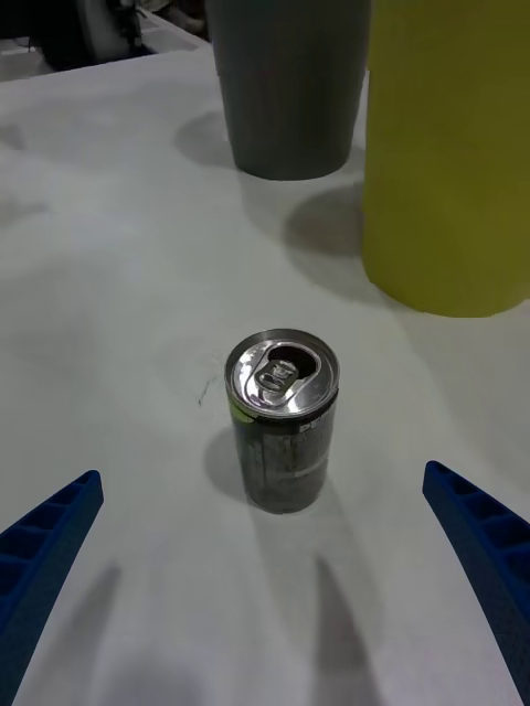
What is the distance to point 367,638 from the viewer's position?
0.690 feet

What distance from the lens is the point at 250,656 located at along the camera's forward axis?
0.676 feet

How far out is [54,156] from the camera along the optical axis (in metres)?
0.602

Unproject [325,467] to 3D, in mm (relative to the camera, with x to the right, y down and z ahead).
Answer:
(36, 62, 243)

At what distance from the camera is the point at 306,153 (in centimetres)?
50.3

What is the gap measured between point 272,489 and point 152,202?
39.2 centimetres

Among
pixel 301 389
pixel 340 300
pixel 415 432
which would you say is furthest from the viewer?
pixel 340 300

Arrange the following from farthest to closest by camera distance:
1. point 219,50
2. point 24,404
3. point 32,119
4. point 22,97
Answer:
point 22,97 → point 32,119 → point 219,50 → point 24,404

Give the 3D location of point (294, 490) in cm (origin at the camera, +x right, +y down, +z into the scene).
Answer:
(1.8, 7.2, 23.1)

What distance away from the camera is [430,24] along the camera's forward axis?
0.738 ft

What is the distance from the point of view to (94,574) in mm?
233

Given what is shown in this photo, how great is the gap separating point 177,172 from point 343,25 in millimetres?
249

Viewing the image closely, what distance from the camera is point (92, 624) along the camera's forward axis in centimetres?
21.7

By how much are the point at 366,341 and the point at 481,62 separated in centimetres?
18.9

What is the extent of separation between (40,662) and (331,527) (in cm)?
16.1

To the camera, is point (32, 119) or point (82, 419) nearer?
point (82, 419)

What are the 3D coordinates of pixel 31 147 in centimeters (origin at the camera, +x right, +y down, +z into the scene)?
(-33.3, -30.5, 62.4)

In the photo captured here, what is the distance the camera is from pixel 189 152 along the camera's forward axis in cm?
59.1

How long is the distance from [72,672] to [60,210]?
0.458 meters

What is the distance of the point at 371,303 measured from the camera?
1.223 feet

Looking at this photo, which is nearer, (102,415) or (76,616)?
(76,616)

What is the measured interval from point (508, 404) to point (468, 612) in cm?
14.3

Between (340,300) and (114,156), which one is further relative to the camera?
(114,156)
